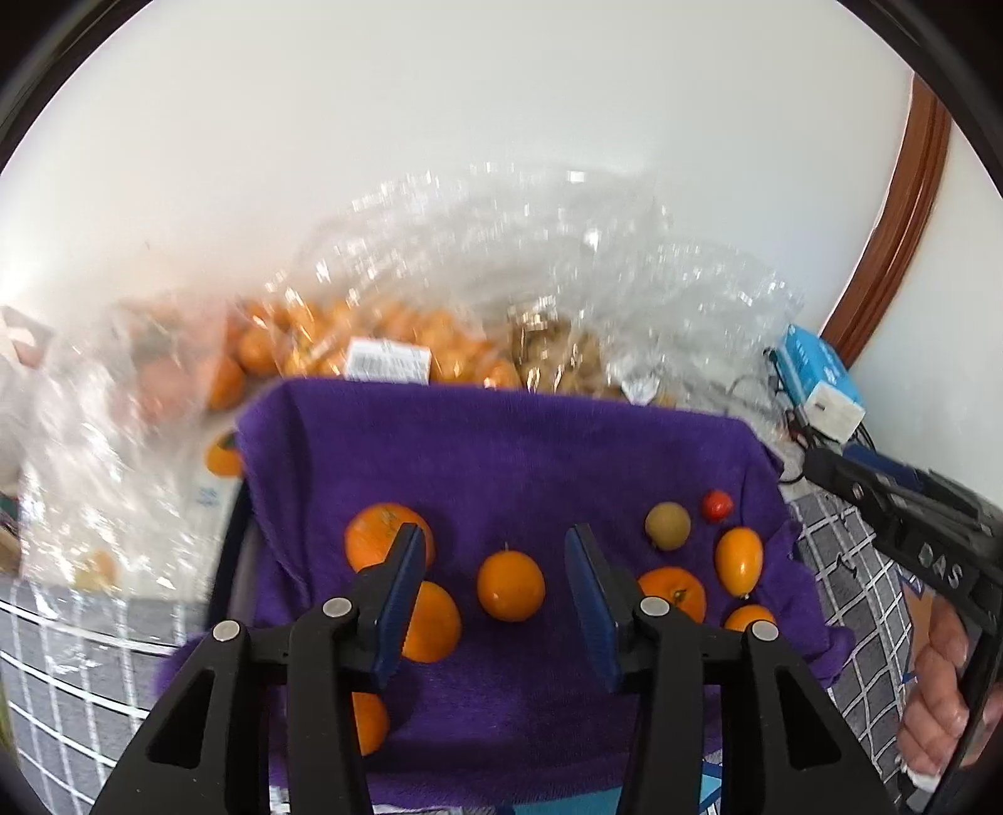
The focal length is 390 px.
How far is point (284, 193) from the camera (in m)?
0.22
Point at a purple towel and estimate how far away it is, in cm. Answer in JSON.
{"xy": [502, 452], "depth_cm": 23.2}
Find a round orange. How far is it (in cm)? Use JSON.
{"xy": [509, 585], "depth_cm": 15.8}
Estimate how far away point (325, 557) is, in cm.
17.3
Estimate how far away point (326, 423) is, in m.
0.21
